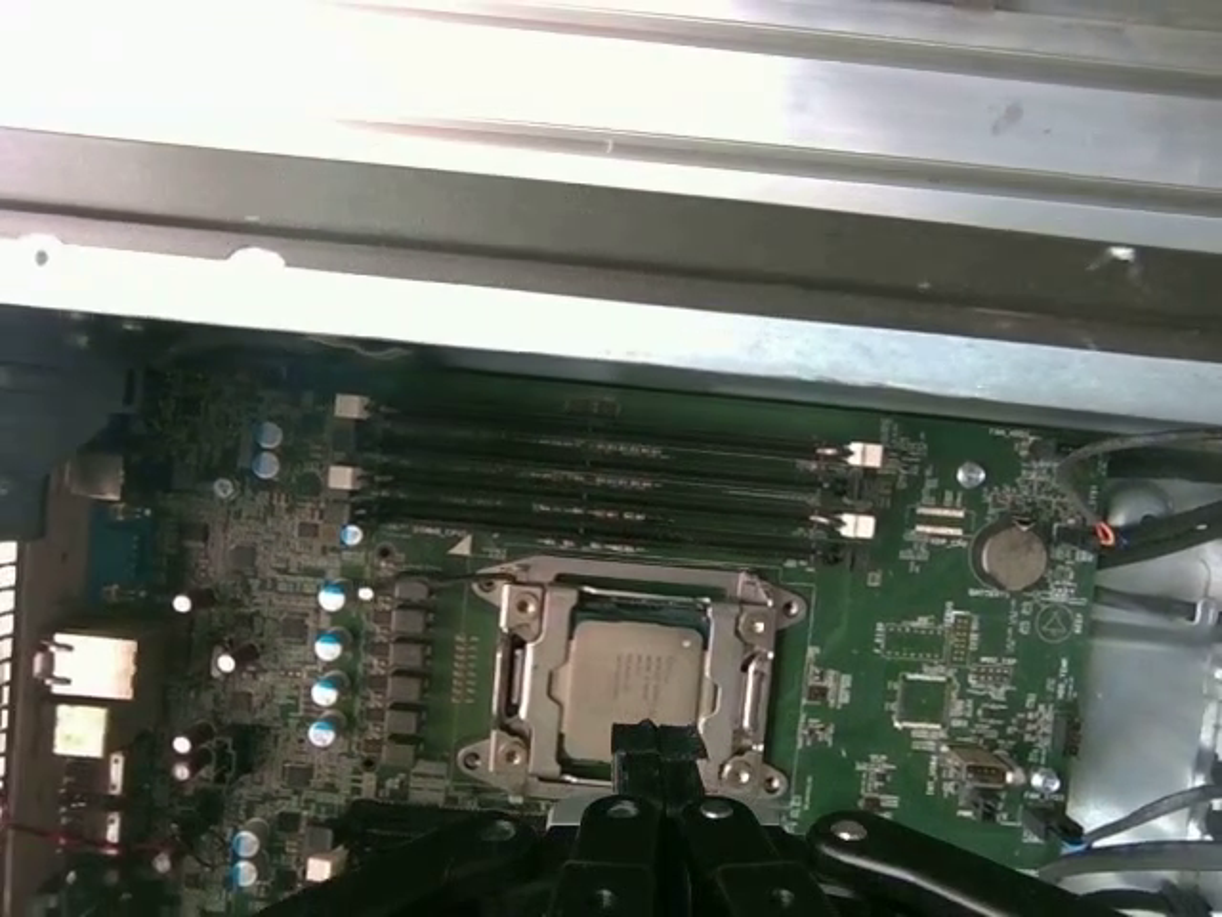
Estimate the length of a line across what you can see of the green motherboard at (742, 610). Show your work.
Real size ≈ 28.7 cm
Edge pixels: (186, 643), (1091, 590)
Size in the image = √((1091 - 186)² + (643 - 590)²) = 907 px
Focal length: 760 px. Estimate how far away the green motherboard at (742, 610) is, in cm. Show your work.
Depth = focal length × real size / size in the image = 760 × 28.7 / 907 = 24.0 cm
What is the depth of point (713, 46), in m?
0.254
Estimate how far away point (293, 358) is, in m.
0.231
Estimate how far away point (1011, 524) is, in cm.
23.3
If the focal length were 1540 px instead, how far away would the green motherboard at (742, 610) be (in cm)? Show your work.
Depth = focal length × real size / size in the image = 1540 × 28.7 / 907 = 48.7 cm
